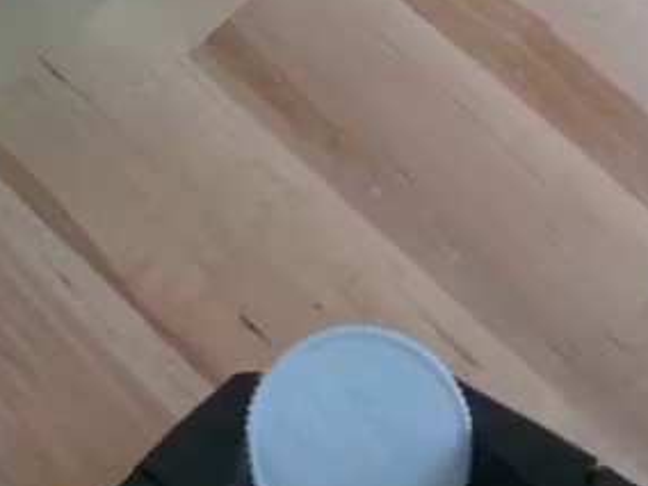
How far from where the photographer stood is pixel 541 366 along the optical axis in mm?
151

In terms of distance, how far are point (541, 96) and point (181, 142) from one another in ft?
0.262

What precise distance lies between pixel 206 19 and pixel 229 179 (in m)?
0.038

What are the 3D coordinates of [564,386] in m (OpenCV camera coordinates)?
(0.048, 0.029, 0.150)

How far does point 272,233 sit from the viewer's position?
15.4cm

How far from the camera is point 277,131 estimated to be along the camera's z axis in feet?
0.524

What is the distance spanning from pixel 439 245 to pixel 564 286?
2.7 centimetres

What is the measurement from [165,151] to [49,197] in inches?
1.03

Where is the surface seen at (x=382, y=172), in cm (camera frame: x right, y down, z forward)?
(1.2, -1.5, 15.9)

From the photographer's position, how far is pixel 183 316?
147mm

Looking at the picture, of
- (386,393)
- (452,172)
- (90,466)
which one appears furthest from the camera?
(452,172)

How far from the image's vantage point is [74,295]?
0.482 feet

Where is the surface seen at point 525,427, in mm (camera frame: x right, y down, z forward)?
(24, 22, 87)

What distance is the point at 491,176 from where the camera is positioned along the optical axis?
16.1 centimetres

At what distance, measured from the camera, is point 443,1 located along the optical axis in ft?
0.563

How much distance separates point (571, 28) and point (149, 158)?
99 millimetres

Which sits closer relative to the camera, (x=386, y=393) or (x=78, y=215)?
(x=386, y=393)

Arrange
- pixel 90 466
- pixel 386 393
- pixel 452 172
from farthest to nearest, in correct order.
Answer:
pixel 452 172, pixel 90 466, pixel 386 393

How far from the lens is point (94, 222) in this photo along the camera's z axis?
0.151 m

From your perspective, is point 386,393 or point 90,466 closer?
point 386,393

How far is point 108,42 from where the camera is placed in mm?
162

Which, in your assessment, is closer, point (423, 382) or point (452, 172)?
point (423, 382)
